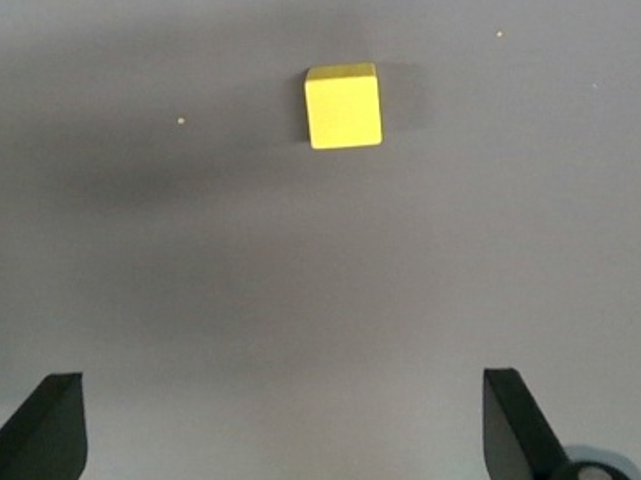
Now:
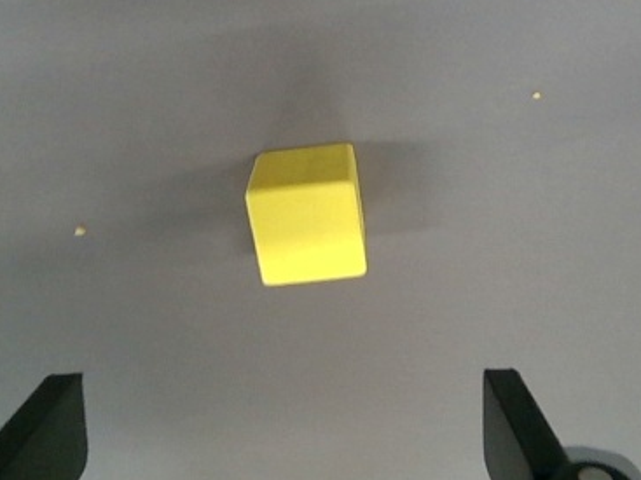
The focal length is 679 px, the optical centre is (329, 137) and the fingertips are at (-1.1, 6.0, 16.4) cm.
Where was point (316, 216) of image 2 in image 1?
[350, 99]
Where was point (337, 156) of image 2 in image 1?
[364, 67]
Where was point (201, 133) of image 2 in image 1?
[271, 51]
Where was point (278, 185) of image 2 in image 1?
[326, 78]
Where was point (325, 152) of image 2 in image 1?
[356, 66]
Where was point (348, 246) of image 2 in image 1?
[371, 122]
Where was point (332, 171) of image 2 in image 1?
[362, 72]
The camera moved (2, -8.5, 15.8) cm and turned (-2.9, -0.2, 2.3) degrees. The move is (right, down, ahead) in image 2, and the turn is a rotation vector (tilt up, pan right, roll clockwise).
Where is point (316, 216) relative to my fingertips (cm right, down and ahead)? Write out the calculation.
Same point in image 1: (350, 99)
Lens distortion: small
With the camera's turn undone = (350, 99) rotated by (2.9, 0.2, -2.3) degrees = (350, 64)
Disparity in y = 64 - 216 = -152 px
Pixels from centre = 64 - 137 = -73 px
Depth = (focal length × move down - pixels from centre × move ahead) / disparity = (679 × (-8.5) - (-73) × 15.8) / (-152) = (-5771.5 - (-1153.4)) / (-152) = -4618.1 / (-152) = 30.4 cm
Right of the camera = (x - centre x) × depth / focal length = (316 - 329) × 30.4 / 679 = -0.6 cm
Down from the camera = (y - centre y) × depth / focal length = (216 - 137) × 30.4 / 679 = 3.5 cm
Offset = (right, down, depth) - fingertips = (-0.6, 3.5, 30.4) - (-1.1, 6.0, 16.4) = (0.5, -2.5, 14.0) cm
Would the fingertips close on that exact spot? no
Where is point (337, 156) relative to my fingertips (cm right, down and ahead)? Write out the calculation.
Same point in image 1: (364, 67)
Lens distortion: small
With the camera's turn undone = (364, 67) rotated by (2.9, 0.2, -2.3) degrees = (363, 31)
Disparity in y = 31 - 156 = -125 px
Pixels from centre = 31 - 137 = -106 px
Depth = (focal length × move down - pixels from centre × move ahead) / disparity = (679 × (-8.5) - (-106) × 15.8) / (-125) = (-5771.5 - (-1674.8)) / (-125) = -4096.7 / (-125) = 32.8 cm
Right of the camera = (x - centre x) × depth / focal length = (337 - 329) × 32.8 / 679 = 0.4 cm
Down from the camera = (y - centre y) × depth / focal length = (156 - 137) × 32.8 / 679 = 0.9 cm
Offset = (right, down, depth) - fingertips = (0.4, 0.9, 32.8) - (-1.1, 6.0, 16.4) = (1.5, -5.1, 16.4) cm
Would the fingertips close on that exact spot? no
